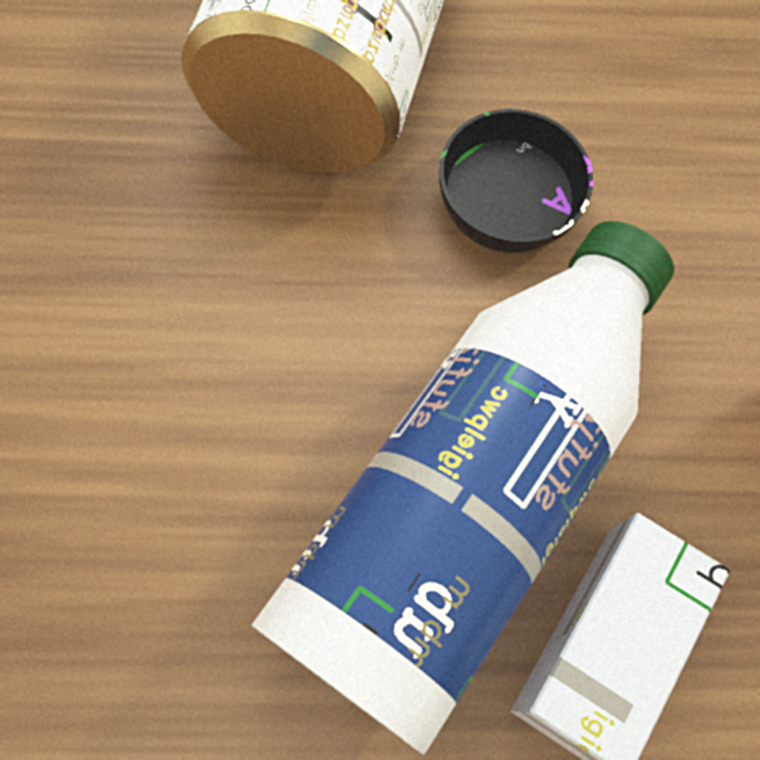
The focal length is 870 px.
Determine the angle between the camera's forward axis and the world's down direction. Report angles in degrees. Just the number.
20

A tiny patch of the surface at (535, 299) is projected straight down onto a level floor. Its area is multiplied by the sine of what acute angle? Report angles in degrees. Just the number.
44

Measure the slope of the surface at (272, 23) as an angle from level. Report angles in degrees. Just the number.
45

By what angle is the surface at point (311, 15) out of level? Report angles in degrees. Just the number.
12

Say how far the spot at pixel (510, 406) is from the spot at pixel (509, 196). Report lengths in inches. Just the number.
4.4

